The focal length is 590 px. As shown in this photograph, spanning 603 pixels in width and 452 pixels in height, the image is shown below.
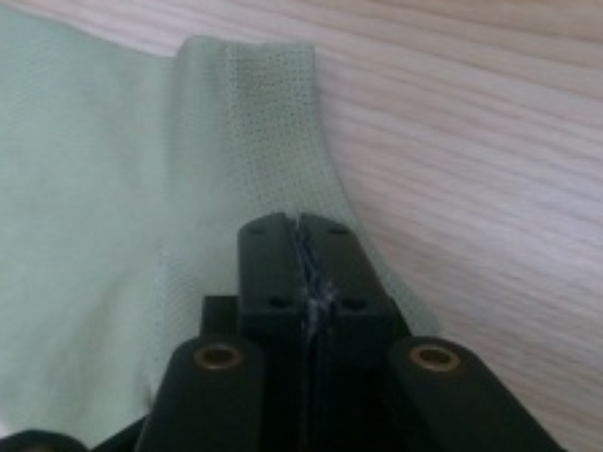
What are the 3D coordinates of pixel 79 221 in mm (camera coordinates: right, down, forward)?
(-39, -1, 99)

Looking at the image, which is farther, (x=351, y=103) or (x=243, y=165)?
(x=351, y=103)

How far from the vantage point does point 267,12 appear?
0.426 ft

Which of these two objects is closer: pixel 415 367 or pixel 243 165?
pixel 415 367

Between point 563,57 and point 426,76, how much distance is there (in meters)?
0.028

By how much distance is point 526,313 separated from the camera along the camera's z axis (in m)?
0.118

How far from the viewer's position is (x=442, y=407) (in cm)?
6.5

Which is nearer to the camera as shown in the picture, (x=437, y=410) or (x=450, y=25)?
(x=437, y=410)

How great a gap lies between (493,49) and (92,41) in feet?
0.281

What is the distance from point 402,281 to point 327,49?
0.052 metres

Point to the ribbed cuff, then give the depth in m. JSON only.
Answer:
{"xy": [270, 92], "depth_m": 0.102}

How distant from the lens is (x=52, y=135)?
10.3cm

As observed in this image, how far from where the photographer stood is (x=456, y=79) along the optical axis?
128 millimetres

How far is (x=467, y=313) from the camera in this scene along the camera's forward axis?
4.62 inches

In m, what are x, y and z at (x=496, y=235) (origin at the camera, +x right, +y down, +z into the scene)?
(0.038, 0.002, 0.121)

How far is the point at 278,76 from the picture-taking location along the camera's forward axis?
10.4cm

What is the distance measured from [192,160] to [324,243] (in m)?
0.028

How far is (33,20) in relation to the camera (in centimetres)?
12.3
